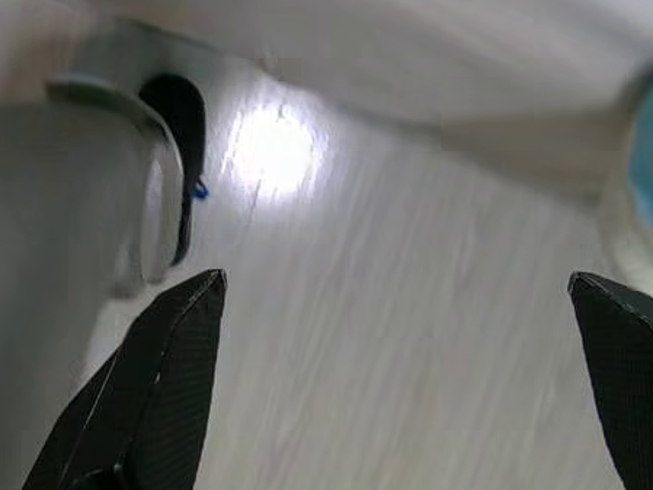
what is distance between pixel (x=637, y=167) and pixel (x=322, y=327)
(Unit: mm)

481 millimeters.

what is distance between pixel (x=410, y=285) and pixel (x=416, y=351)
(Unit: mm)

79 millimeters.

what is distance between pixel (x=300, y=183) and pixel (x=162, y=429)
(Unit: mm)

537 millimeters.

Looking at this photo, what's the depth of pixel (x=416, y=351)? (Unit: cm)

67.1 centimeters.

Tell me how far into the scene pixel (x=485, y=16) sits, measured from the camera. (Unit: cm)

18.3 centimeters.

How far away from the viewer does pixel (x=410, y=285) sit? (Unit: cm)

64.7 centimeters.

